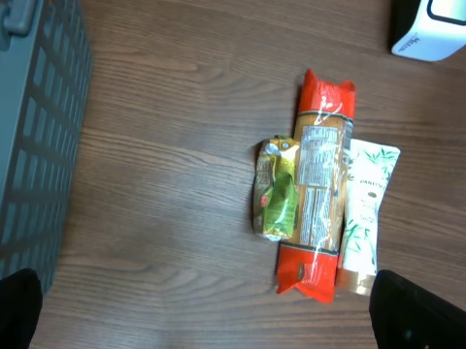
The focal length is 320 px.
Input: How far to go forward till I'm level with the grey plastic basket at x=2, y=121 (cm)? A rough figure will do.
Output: 11 centimetres
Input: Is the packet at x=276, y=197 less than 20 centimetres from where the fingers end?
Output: nope
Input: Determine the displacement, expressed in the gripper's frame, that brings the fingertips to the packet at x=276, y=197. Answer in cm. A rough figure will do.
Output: 9 centimetres to the right, 12 centimetres down and 27 centimetres forward
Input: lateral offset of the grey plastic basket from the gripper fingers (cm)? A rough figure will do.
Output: 12 centimetres to the left
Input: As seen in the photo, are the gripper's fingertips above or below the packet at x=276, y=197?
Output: below
